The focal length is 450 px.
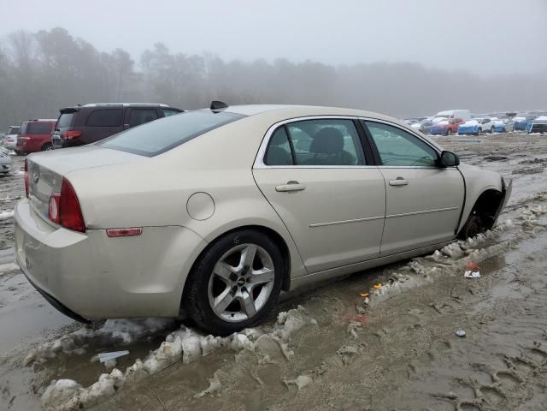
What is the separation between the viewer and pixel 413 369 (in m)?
2.61

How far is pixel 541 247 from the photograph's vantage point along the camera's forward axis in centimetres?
476

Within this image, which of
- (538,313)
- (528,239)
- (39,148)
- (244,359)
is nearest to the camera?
(244,359)

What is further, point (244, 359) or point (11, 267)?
point (11, 267)

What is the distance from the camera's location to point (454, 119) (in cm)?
3856

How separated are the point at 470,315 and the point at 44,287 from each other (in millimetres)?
2874

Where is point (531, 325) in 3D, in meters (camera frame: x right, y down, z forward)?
(1.76, 0.82, 3.06)

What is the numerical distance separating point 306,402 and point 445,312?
1509 millimetres

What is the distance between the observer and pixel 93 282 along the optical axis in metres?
2.47

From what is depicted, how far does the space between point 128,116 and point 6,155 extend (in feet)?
16.8

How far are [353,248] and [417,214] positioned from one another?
79cm

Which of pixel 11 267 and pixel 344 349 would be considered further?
pixel 11 267

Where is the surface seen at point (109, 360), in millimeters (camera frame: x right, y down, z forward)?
(-995, 943, 2717)

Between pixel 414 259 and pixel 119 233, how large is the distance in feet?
9.82

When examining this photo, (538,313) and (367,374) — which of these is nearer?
(367,374)

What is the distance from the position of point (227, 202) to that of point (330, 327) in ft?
3.79

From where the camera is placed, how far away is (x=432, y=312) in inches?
131

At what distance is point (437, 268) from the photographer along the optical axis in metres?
4.08

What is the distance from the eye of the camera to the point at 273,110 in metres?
3.38

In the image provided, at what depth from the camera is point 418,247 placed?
4129 mm

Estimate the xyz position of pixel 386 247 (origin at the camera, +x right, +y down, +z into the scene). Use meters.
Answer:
(0.96, 0.35, 3.80)

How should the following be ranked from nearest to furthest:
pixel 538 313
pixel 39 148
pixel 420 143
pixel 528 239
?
1. pixel 538 313
2. pixel 420 143
3. pixel 528 239
4. pixel 39 148

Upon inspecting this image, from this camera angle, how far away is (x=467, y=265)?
4.27m
